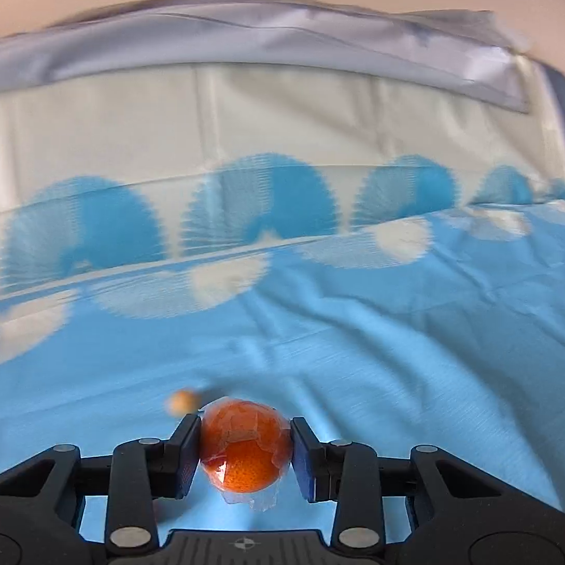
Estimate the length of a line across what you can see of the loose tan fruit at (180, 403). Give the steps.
Real size ≈ 3.0 cm
Edges: (167, 403), (200, 403)
Size in pixels = 200 - 167 = 33 px
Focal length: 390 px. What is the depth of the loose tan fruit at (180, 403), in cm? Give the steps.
Depth = focal length × real size / size in pixels = 390 × 3.0 / 33 = 35.5 cm
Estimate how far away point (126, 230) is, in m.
0.565
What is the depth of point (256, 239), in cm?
62.6
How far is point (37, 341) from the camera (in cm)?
47.5
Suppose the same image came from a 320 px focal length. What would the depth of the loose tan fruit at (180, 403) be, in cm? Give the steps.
Depth = focal length × real size / size in pixels = 320 × 3.0 / 33 = 29.1 cm
